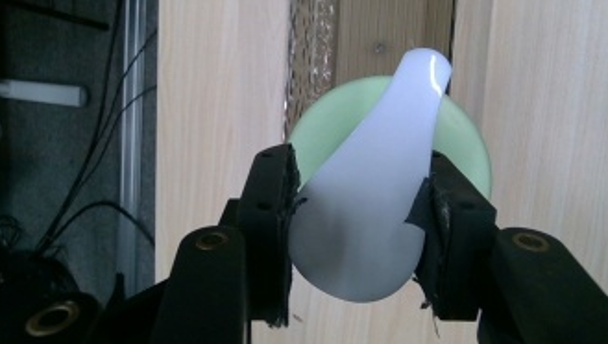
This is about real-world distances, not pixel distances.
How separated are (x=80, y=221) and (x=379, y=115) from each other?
1.64 m

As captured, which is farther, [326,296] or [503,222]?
[326,296]

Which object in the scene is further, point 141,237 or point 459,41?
point 141,237

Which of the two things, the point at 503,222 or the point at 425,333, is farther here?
the point at 425,333

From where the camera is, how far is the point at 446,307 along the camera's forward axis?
83 mm

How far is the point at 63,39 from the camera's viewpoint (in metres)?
1.41

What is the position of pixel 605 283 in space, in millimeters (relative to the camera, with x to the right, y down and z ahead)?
(297, 110, 389)

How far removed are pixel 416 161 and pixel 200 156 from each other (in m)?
0.47

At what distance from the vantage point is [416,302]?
0.46 metres

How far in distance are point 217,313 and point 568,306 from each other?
0.05 metres

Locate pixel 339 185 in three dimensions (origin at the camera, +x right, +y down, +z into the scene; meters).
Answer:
(0.008, 0.003, 0.096)

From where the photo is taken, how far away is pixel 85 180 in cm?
146.0

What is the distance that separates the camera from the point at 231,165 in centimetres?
51.9

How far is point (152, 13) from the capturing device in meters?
1.27

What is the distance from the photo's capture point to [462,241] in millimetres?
77

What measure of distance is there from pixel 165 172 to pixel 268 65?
0.691 feet

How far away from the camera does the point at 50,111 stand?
147.4 cm

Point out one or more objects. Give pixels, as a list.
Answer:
- green bottle shoulder (468, 145)
